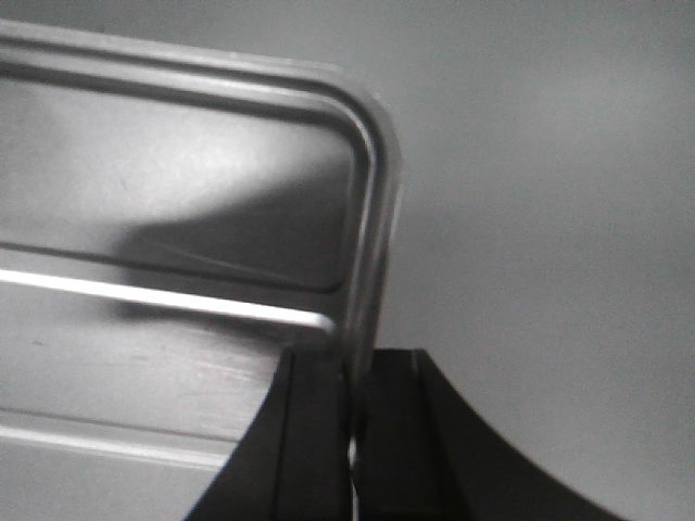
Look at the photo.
Tell me the depth offset from point (x=298, y=492) to point (x=176, y=352). Roughly is fine. Spell it out. -> Seven centimetres.
the depth at point (x=9, y=429)? Roughly is fine. Spell it out. -> Fifteen centimetres.
From this vantage point, how far off is point (x=429, y=469)? Roughly is fine. Spell it out. -> Eight centimetres.
Tell me how far it is between point (x=49, y=218) and point (x=9, y=429). Roughly is fine. Spell it out. -> Six centimetres.
What is the true 3D distance from point (x=184, y=238) to point (x=172, y=115)? Roughly is fine. Spell it out. -> Three centimetres.
Need depth of point (x=184, y=238) from the camera. Roughly is fine. Spell it out. -> Thirteen centimetres.
What's the distance between point (x=298, y=492) and point (x=176, y=352)? Roughly is fine. Spell it out. -> Eight centimetres.
what depth is point (x=49, y=218) at
Roughly is fine. Spell it out. -> Fourteen centimetres.
